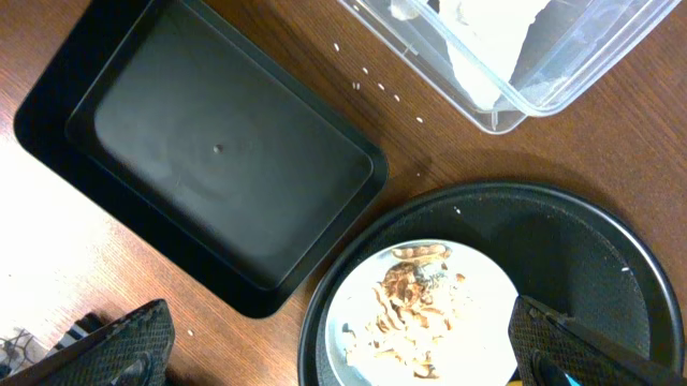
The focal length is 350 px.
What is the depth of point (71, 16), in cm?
31.1
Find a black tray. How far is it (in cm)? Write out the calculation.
Location: (170, 121)
Edges: (66, 39), (334, 243)
Size in pixels = sqrt((334 - 66)^2 + (243 - 39)^2) = 337 px
Real size: about 28.0 cm
Distance = focal length * real size / size in pixels = 350 * 28.0 / 337 = 29.1 cm
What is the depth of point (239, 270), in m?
0.342
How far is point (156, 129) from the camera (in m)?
0.324
